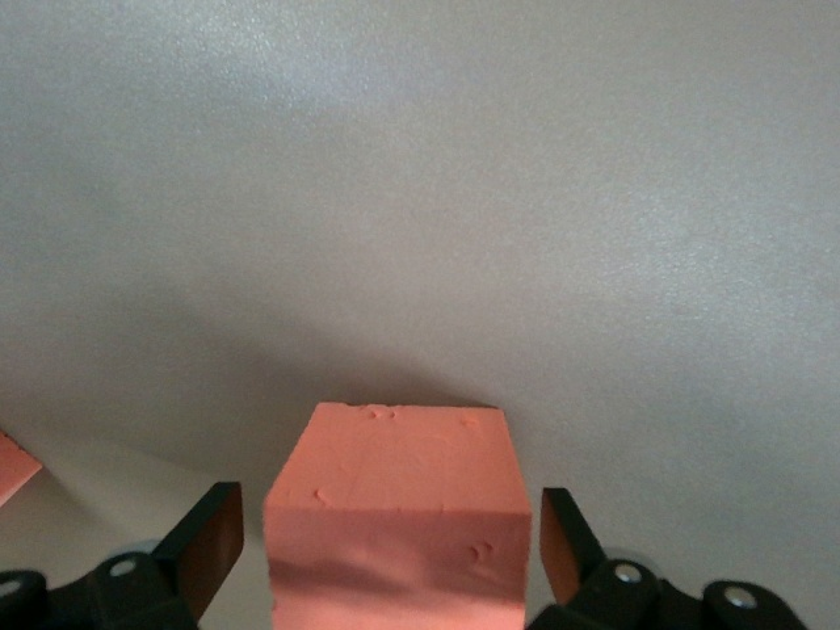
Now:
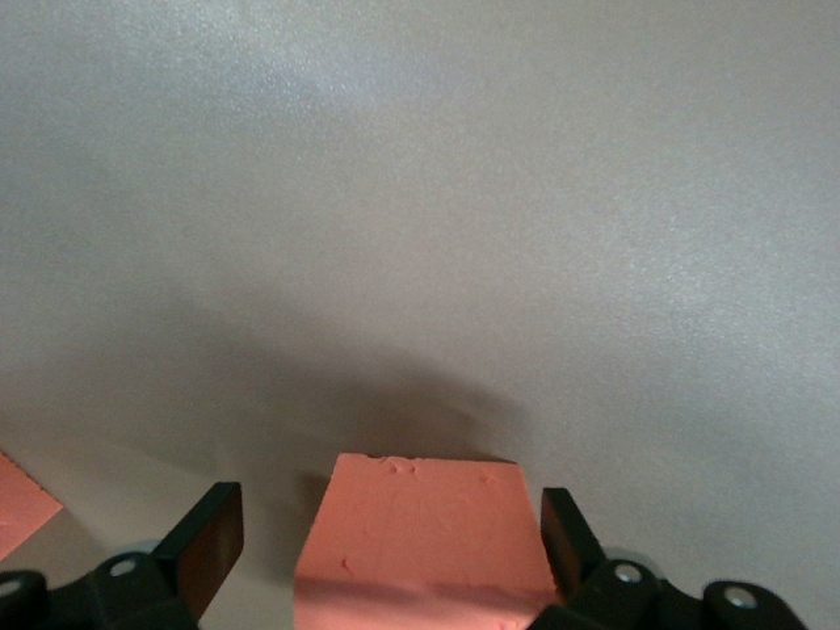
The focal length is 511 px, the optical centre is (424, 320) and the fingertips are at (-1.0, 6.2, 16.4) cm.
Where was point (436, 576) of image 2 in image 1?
[410, 503]
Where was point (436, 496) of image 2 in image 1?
[414, 437]
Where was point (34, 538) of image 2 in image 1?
[16, 500]
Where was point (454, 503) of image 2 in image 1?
[433, 442]
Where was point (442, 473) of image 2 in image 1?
[422, 417]
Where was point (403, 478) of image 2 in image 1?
[382, 422]
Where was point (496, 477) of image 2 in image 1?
[477, 420]
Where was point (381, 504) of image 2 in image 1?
[357, 444]
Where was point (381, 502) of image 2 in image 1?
[358, 442]
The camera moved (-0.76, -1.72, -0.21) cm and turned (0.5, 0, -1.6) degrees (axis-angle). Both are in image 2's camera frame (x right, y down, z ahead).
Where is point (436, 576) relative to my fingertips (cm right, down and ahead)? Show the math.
Match in image 1: (410, 503)
Lens distortion: small
Corrected for the turn = (410, 503) rotated by (-0.5, 0, 1.6) degrees = (405, 508)
Shift in y = 508 - 576 = -68 px
Pixels from centre = 508 - 320 = 188 px
Depth = (focal length · move down - pixels from centre · move ahead) / shift = (511 · (-1.72) - 188 · (-0.21)) / (-68) = (-878.92 - (-39.48)) / (-68) = -839.44 / (-68) = 12.3 cm
Right of the camera = (x - centre x) · depth / focal length = (436 - 424) · 12.3 / 511 = 0.3 cm
Down from the camera = (y - centre y) · depth / focal length = (576 - 320) · 12.3 / 511 = 6.2 cm
From the fingertips = (right, down, depth) - fingertips = (0.3, 6.2, 12.3) - (-1.0, 6.2, 16.4) = (1.3, 0.0, -4.1) cm
Between the fingers? maybe
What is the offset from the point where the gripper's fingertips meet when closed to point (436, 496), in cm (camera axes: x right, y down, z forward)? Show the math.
Match in image 1: (414, 437)
Lens distortion: small
Corrected for the turn = (414, 437) rotated by (-0.5, 0, 1.6) degrees = (411, 441)
Shift in y = 441 - 496 = -55 px
Pixels from centre = 441 - 320 = 121 px
Depth = (focal length · move down - pixels from centre · move ahead) / shift = (511 · (-1.72) - 121 · (-0.21)) / (-55) = (-878.92 - (-25.41)) / (-55) = -853.51 / (-55) = 15.5 cm
Right of the camera = (x - centre x) · depth / focal length = (436 - 424) · 15.5 / 511 = 0.4 cm
Down from the camera = (y - centre y) · depth / focal length = (496 - 320) · 15.5 / 511 = 5.3 cm
From the fingertips = (right, down, depth) - fingertips = (0.4, 5.3, 15.5) - (-1.0, 6.2, 16.4) = (1.4, -0.9, -0.9) cm
Between the fingers? yes
